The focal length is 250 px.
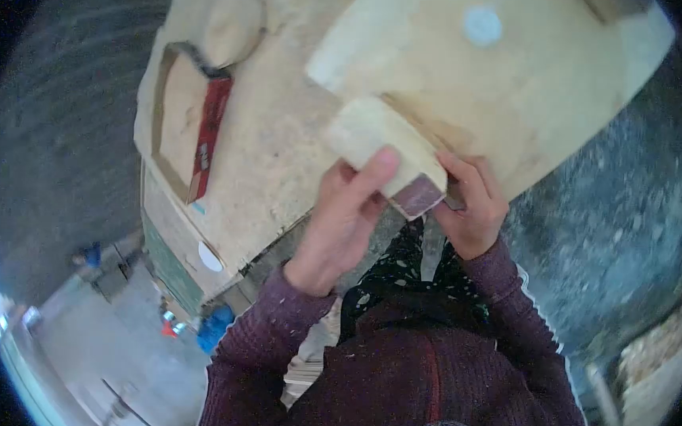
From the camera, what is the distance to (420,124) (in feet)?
0.821

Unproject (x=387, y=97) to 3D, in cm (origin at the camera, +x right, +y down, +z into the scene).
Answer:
(5.1, -12.9, 24.6)

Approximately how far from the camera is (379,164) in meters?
0.180

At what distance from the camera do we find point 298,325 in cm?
21.9

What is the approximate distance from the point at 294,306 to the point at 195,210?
58.5cm

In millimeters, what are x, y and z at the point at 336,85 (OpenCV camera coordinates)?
(-6, -153, 266)

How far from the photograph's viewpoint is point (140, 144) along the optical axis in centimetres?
60.9

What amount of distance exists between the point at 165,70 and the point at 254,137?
1.088 feet

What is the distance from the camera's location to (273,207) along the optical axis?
46.2 cm

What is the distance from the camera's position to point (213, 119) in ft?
1.287

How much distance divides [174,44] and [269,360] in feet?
2.013

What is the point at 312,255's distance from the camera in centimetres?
20.1

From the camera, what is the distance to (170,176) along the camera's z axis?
0.565 meters

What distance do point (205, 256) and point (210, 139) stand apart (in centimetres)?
45.7

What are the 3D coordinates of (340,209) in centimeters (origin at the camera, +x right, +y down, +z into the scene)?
(-0.1, -0.2, 18.8)

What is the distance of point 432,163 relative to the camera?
0.715 feet
